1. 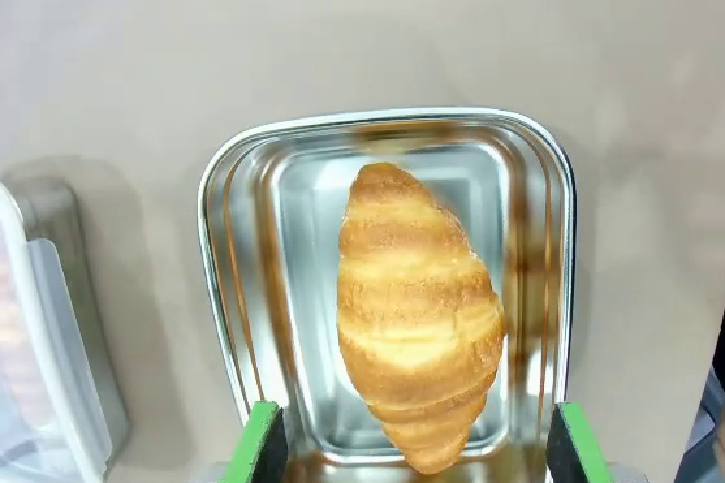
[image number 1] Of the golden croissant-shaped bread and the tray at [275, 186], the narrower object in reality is the golden croissant-shaped bread.
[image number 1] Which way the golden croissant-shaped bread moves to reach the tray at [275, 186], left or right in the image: left.
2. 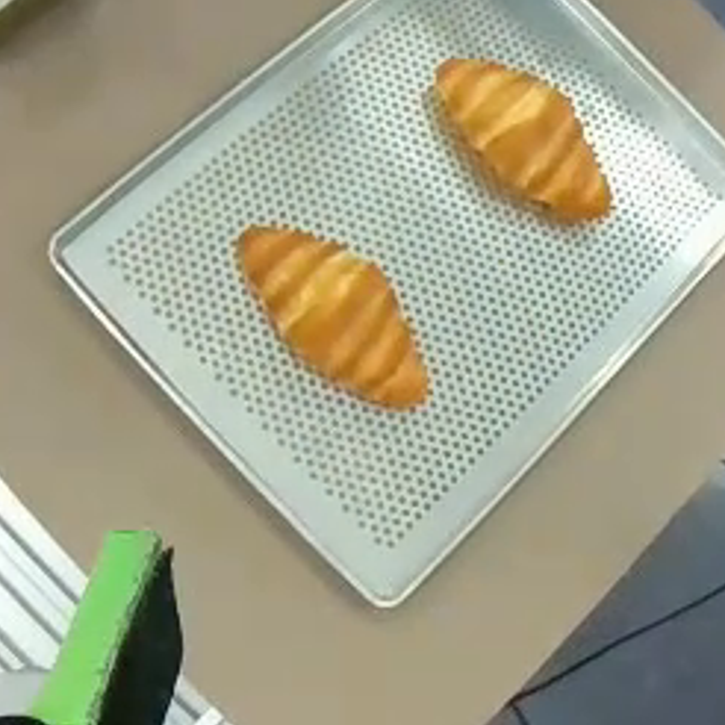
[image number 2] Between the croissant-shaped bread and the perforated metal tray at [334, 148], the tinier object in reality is the croissant-shaped bread.
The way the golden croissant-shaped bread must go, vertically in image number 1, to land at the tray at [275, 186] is up.
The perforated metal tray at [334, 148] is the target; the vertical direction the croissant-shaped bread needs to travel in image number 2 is up.
